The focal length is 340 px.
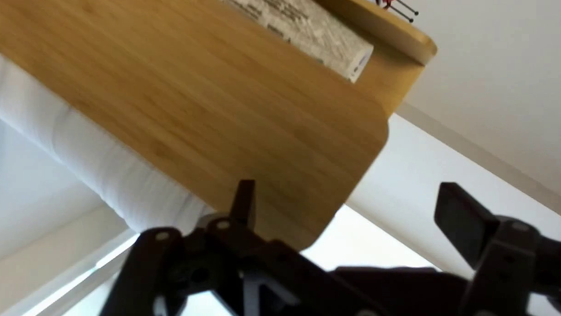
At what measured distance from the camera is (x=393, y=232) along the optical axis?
1351 mm

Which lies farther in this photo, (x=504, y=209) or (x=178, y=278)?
(x=504, y=209)

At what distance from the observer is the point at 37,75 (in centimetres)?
18.0

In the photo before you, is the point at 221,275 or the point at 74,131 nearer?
the point at 221,275

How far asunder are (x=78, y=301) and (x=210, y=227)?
2.842 feet

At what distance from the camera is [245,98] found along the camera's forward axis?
0.551 ft

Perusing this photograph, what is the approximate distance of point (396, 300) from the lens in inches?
3.32

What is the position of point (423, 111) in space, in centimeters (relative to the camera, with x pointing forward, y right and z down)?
(145.5, 62.0, -20.1)

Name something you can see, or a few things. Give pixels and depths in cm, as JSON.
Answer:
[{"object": "white lids", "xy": [124, 178], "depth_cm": 18.9}, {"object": "wooden stand", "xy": [242, 95], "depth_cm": 16.8}, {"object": "printed column", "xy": [316, 36], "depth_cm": 19.5}]

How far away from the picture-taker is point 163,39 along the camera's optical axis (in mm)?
174

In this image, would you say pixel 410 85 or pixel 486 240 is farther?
pixel 410 85

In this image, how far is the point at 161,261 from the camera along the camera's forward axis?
0.095 metres

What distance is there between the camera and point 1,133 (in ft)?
1.698

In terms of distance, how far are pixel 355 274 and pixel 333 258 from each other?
1197 millimetres

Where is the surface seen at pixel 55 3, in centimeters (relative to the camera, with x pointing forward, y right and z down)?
(18.0, -12.1, -8.3)

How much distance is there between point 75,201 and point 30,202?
131mm

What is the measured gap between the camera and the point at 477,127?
138.0 cm

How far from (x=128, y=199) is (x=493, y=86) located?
4.768 ft
